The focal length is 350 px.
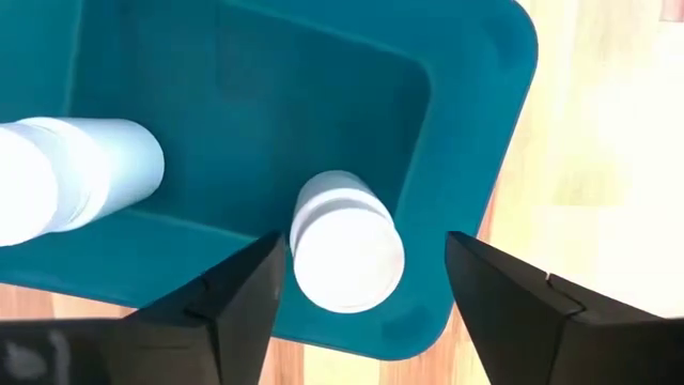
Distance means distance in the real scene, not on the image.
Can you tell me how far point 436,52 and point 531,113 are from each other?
0.063 meters

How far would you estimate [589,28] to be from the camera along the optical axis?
6.96 inches

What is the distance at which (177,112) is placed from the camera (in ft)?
0.549

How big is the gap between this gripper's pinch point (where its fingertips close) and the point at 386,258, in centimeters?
0.6

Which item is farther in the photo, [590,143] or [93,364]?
[590,143]

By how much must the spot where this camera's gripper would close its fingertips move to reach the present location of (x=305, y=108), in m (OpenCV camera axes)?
(-0.027, -0.059, 0.063)

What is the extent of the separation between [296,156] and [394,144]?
0.051 m

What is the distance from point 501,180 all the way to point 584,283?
3.40 inches

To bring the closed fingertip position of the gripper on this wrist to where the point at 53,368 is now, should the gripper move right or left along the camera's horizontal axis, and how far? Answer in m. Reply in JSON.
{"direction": "left", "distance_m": 0.040}

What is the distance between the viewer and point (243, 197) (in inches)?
6.99

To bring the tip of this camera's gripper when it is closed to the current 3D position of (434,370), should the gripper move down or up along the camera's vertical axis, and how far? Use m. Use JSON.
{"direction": "down", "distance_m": 0.089}

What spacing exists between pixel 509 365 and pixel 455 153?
0.119 m

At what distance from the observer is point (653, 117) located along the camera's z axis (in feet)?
0.620

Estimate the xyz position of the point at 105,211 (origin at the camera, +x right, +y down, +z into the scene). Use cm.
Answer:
(-8.5, 0.8, 12.5)

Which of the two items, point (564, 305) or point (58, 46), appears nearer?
point (564, 305)

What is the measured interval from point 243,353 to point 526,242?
0.178 metres

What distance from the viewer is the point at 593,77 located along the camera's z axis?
182 millimetres

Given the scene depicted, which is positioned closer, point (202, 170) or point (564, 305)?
point (564, 305)

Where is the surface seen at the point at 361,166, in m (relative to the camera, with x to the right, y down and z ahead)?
(0.012, -0.012, 0.180)

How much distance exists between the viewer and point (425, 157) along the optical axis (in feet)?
0.591

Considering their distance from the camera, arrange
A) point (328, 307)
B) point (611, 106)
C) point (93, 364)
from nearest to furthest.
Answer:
point (93, 364), point (328, 307), point (611, 106)

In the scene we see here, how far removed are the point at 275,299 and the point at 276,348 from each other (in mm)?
120

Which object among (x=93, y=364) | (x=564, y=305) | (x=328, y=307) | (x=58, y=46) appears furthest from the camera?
(x=58, y=46)

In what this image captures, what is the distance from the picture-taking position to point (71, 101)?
16.2cm

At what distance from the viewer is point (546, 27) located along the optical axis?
175 mm

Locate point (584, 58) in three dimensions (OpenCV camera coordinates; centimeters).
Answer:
(12.8, -6.9, 18.0)

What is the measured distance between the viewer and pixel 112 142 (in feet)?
0.420
